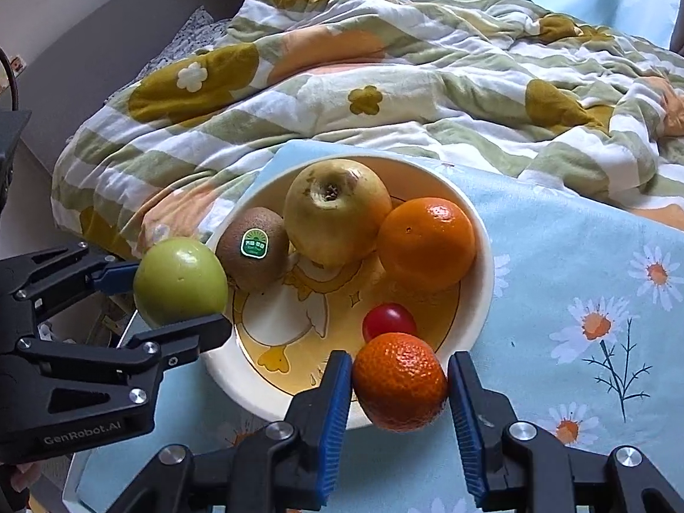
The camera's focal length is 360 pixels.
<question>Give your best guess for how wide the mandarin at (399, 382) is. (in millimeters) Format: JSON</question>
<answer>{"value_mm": 30}</answer>
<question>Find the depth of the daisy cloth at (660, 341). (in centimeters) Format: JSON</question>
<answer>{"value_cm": 19.9}</answer>
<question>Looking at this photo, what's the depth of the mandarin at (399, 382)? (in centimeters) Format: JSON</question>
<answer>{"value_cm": 11.0}</answer>
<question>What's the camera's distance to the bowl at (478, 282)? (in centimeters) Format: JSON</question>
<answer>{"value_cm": 20.4}</answer>
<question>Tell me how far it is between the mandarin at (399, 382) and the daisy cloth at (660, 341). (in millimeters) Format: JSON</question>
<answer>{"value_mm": 203}</answer>
